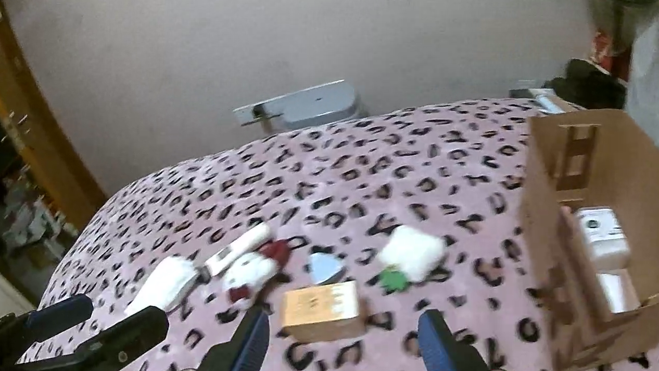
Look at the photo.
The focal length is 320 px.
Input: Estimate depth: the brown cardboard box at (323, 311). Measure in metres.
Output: 0.323
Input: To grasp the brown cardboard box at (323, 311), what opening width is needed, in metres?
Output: 0.060
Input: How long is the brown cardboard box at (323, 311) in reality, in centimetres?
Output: 8.6
